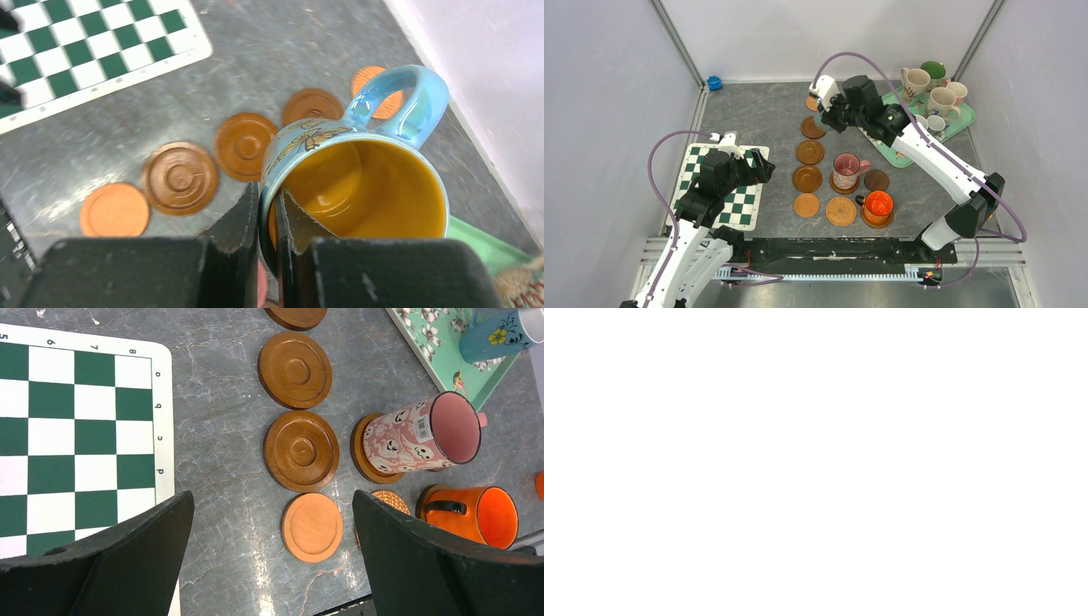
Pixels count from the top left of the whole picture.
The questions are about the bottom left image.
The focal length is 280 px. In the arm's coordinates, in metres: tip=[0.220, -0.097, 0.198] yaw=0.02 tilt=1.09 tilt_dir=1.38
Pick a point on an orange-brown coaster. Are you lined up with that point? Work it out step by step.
Orange-brown coaster: pixel (312, 527)
Going straight down, the gripper lands at: (214, 504)
Gap right in the image ≈ 0.127 m
Gap up in the image ≈ -0.029 m
Image right, in the arm's axes = (cos(yaw), sin(yaw)) = (cos(0.02), sin(0.02)) = (1.000, 0.020)
Image up, in the arm's axes = (-sin(yaw), cos(yaw)) = (-0.020, 1.000)
Move = gap right · image right + gap up · image up = 0.127 · (1.000, 0.020) + (-0.029) · (-0.020, 1.000) = (0.128, -0.026) m
Target = tip + move = (0.220, -0.097) + (0.128, -0.026) = (0.348, -0.123) m
Length of the move = √(0.128² + (-0.026)²) = 0.131 m
Lined up (within 0.02 m)? 0.131 ≥ 0.02, so no
